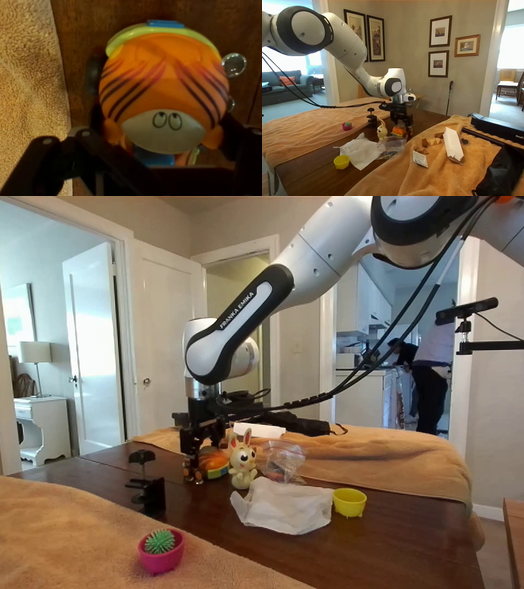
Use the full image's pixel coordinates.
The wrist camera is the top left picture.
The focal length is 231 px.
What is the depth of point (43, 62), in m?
0.179
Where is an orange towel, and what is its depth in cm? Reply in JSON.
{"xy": [14, 73], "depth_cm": 17.7}
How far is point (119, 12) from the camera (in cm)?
16.3
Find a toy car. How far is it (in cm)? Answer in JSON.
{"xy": [165, 85], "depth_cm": 11.9}
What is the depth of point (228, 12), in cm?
15.9
